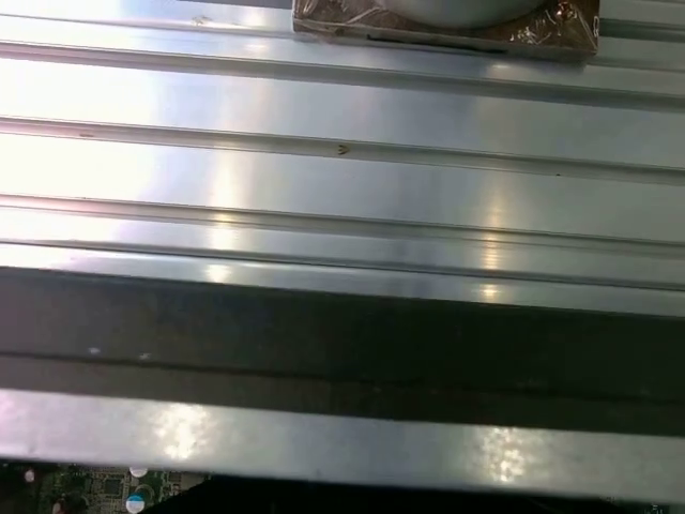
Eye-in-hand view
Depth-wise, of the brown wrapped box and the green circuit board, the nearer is the green circuit board.
